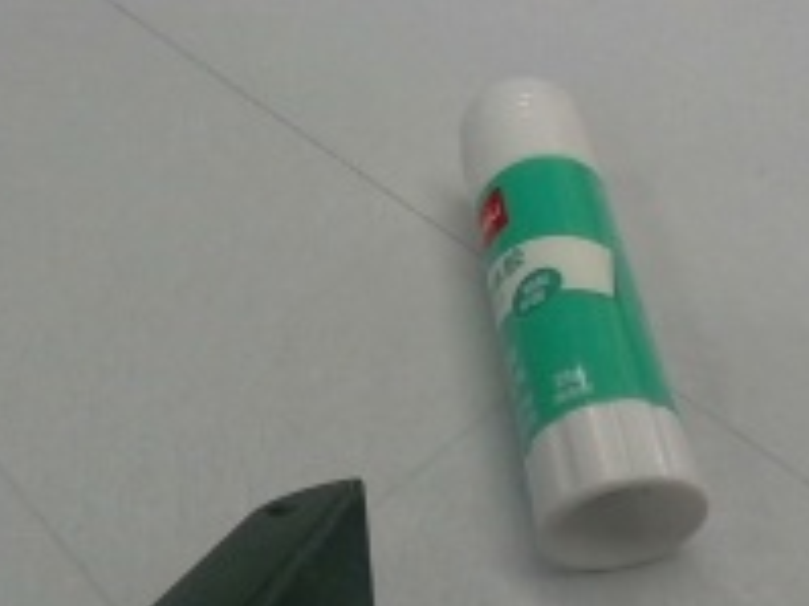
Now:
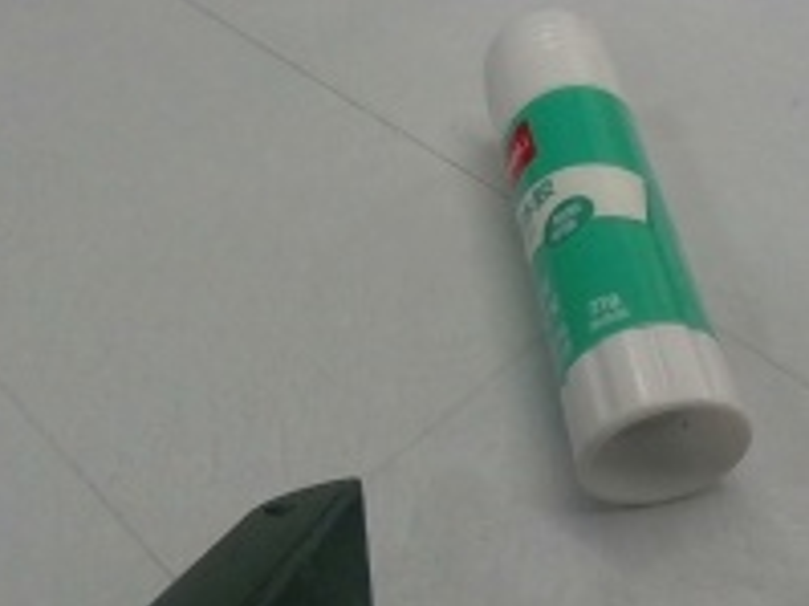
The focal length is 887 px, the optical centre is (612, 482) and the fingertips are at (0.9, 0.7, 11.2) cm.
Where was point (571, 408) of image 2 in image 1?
[534, 477]
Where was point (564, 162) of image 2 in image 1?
[535, 232]
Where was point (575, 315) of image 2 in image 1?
[541, 385]
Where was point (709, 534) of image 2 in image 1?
[665, 602]
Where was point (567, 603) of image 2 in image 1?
out of view
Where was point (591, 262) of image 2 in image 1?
[558, 334]
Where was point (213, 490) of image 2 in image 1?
[178, 542]
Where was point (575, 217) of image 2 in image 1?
[543, 288]
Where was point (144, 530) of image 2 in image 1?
[107, 583]
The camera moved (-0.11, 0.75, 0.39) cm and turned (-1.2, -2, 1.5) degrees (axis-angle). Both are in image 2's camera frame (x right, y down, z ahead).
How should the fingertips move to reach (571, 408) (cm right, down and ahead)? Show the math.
Match in image 1: (534, 477)
Lens distortion: small
With the camera's turn undone = (534, 477) rotated by (1.2, 2, -1.5) degrees = (565, 460)
Shift in y = 460 - 408 = 52 px
Pixels from centre = 460 - 482 = -22 px
Depth = (focal length * move down - pixels from centre * move ahead) / shift = (887 * 0.75 - (-22) * 0.39) / 52 = (665.25 - (-8.58)) / 52 = 673.83 / 52 = 13.0 cm
Right of the camera = (x - centre x) * depth / focal length = (571 - 612) * 13.0 / 887 = -0.6 cm
Down from the camera = (y - centre y) * depth / focal length = (408 - 482) * 13.0 / 887 = -1.1 cm
Offset = (right, down, depth) - fingertips = (-0.6, -1.1, 13.0) - (0.9, 0.7, 11.2) = (-1.5, -1.8, 1.8) cm
If I closed now, would that point be between the fingertips? no
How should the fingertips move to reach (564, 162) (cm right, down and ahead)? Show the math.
Match in image 1: (535, 232)
Lens distortion: small
With the camera's turn undone = (535, 232) rotated by (1.2, 2, -1.5) degrees = (559, 214)
Shift in y = 214 - 162 = 52 px
Pixels from centre = 214 - 482 = -268 px
Depth = (focal length * move down - pixels from centre * move ahead) / shift = (887 * 0.75 - (-268) * 0.39) / 52 = (665.25 - (-104.52)) / 52 = 769.77 / 52 = 14.8 cm
Right of the camera = (x - centre x) * depth / focal length = (564 - 612) * 14.8 / 887 = -0.8 cm
Down from the camera = (y - centre y) * depth / focal length = (162 - 482) * 14.8 / 887 = -5.3 cm
Offset = (right, down, depth) - fingertips = (-0.8, -5.3, 14.8) - (0.9, 0.7, 11.2) = (-1.7, -6.0, 3.6) cm
If I closed now, would that point be between the fingertips? no
